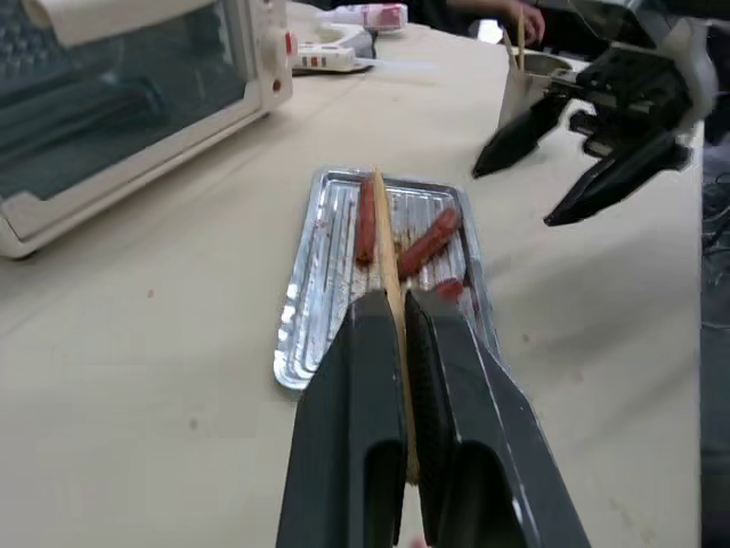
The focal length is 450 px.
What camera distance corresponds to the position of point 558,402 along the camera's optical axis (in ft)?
0.822

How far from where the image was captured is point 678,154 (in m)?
0.257

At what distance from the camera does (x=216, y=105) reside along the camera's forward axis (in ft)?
1.318

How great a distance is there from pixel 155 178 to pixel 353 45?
1.250 feet

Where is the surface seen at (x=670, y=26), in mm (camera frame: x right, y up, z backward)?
(172, 140, -247)

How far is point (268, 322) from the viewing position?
28.7 cm

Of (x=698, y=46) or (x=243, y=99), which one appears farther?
(x=243, y=99)

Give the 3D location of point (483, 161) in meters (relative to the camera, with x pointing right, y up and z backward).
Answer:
(0.098, 0.094, -0.370)

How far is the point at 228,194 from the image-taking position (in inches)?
15.29

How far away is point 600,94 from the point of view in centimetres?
27.3

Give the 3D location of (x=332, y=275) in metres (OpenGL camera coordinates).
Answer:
(-0.022, 0.000, -0.314)

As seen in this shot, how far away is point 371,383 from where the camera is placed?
0.066 m

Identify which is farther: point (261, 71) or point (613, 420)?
point (261, 71)

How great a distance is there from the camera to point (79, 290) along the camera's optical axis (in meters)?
0.307

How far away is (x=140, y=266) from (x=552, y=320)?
0.289m

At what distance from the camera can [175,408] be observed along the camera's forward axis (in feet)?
0.806

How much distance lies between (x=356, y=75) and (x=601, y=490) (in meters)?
0.551

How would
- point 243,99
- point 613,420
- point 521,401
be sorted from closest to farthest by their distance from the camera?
1. point 521,401
2. point 613,420
3. point 243,99

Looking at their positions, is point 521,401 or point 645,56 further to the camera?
point 645,56

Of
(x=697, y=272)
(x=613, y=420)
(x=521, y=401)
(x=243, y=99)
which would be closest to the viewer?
(x=521, y=401)

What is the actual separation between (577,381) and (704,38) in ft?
0.669

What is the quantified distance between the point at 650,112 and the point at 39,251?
42.1 cm

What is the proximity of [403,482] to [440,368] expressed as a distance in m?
0.017
